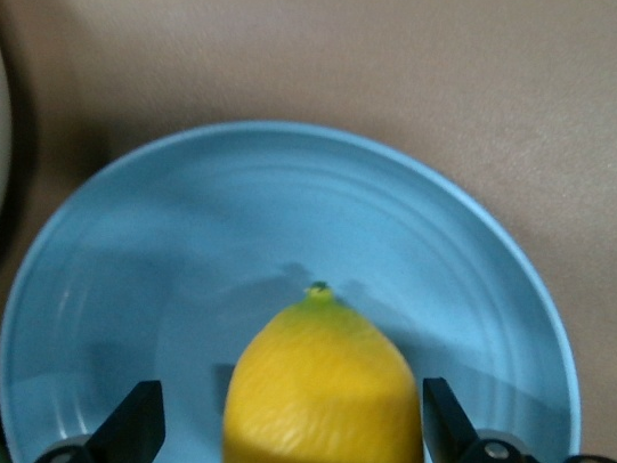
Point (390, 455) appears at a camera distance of 12.2 centimetres.
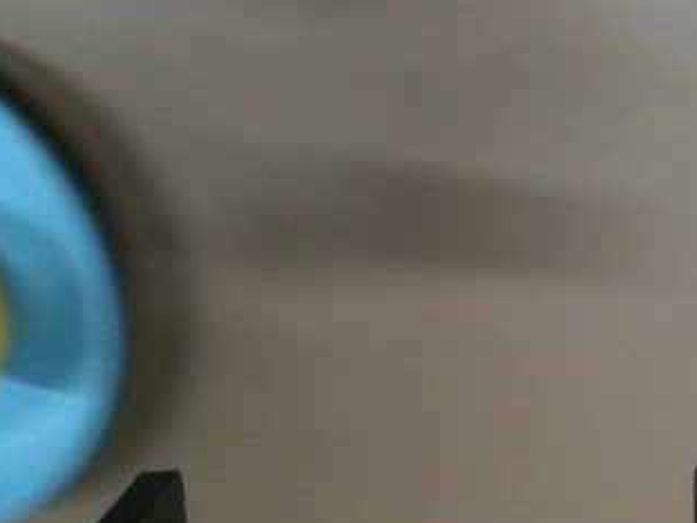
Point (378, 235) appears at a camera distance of 31.6 centimetres.
